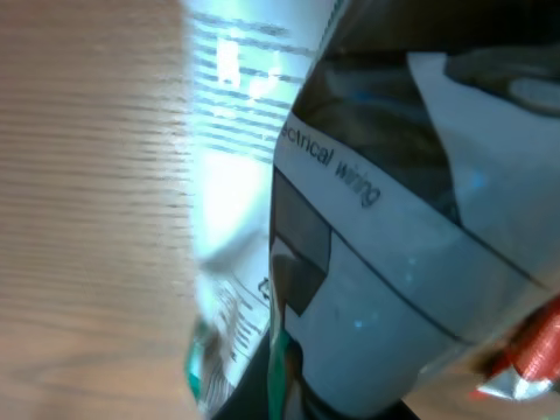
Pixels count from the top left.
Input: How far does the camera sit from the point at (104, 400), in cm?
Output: 23.9 centimeters
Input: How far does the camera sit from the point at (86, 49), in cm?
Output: 11.3 centimeters
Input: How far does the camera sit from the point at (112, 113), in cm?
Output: 12.4 centimeters
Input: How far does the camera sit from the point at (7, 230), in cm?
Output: 16.1 centimeters
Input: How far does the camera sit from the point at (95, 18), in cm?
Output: 10.8 centimeters
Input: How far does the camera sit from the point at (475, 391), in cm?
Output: 19.2 centimeters
